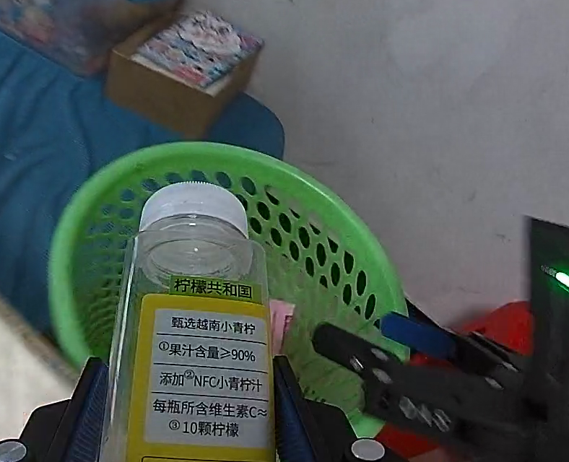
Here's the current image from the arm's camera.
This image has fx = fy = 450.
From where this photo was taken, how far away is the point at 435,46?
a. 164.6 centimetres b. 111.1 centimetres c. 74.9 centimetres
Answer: c
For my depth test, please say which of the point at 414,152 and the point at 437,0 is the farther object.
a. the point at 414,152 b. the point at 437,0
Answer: a
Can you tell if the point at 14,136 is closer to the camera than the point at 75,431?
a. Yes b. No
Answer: b
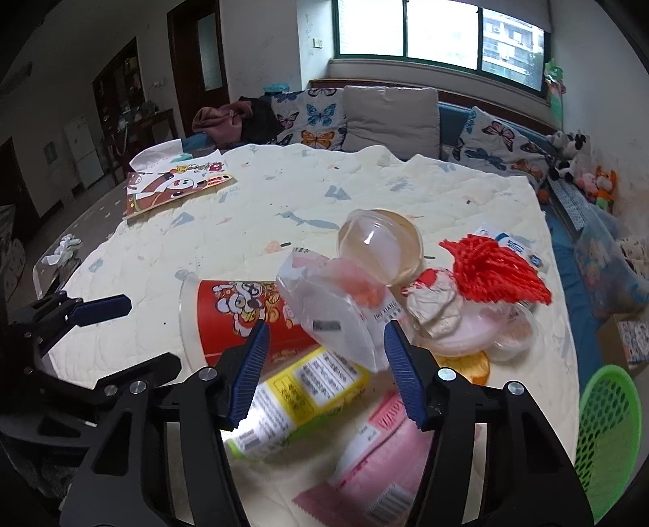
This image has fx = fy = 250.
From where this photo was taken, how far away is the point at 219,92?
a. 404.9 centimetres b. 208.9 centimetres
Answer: b
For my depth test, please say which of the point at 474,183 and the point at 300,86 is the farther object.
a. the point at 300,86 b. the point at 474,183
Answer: a
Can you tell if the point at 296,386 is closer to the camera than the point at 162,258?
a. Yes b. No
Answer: a
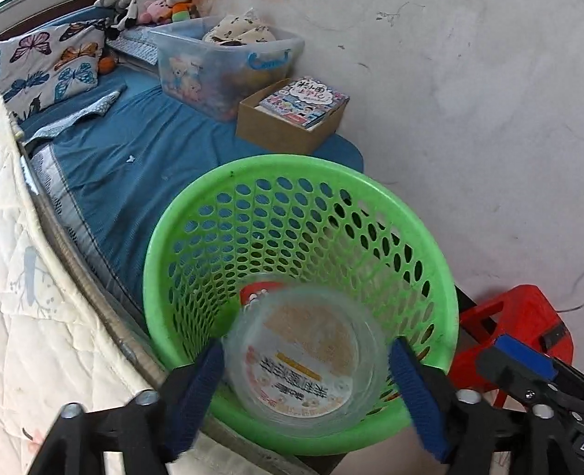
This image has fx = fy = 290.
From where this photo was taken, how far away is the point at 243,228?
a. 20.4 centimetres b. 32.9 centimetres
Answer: b
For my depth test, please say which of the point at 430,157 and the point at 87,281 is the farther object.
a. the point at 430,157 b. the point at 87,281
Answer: a
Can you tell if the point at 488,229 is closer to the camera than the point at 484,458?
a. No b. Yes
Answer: a
